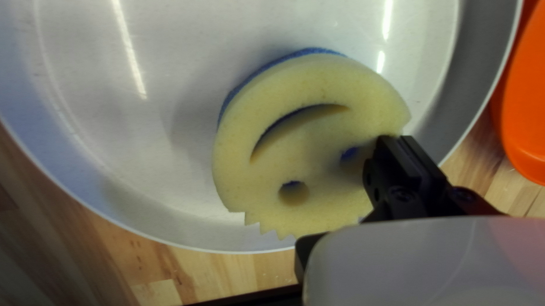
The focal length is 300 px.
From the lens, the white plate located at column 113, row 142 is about 6.8 in away.
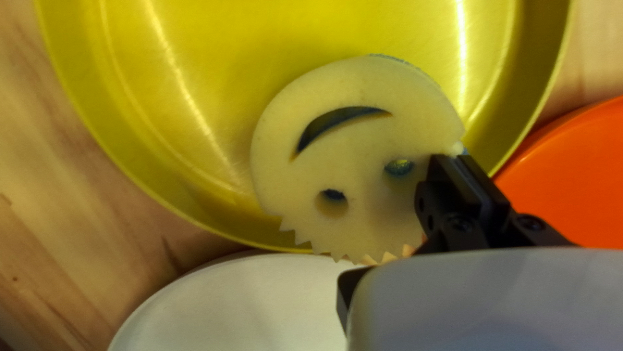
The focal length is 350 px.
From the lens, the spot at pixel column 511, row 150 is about 7.7 in away.
